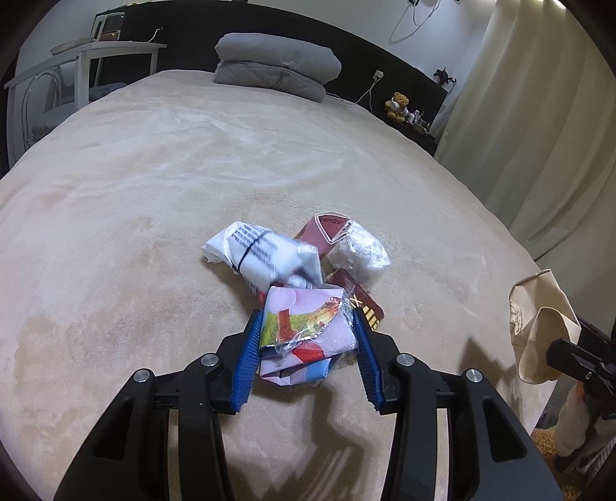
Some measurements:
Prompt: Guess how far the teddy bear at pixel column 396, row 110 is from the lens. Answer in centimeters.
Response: 158.2cm

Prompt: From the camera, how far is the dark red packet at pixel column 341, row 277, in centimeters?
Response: 18.0cm

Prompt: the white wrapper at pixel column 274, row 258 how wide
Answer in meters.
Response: 0.034m

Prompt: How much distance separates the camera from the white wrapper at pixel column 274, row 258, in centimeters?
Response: 12.5cm

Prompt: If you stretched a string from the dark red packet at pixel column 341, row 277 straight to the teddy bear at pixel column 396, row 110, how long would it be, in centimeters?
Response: 197.9cm

